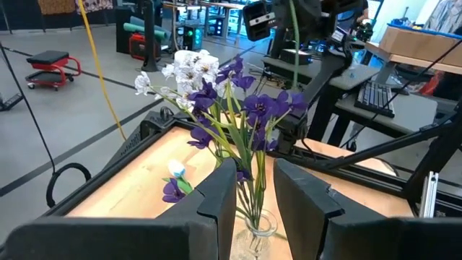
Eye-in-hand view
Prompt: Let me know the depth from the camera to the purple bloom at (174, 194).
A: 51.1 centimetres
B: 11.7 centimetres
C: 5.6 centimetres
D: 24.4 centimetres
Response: D: 24.4 centimetres

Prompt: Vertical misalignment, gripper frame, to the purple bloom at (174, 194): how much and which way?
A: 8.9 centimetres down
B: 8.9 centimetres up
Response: A: 8.9 centimetres down

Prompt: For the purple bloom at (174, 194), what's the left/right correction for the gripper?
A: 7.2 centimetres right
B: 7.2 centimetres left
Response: B: 7.2 centimetres left

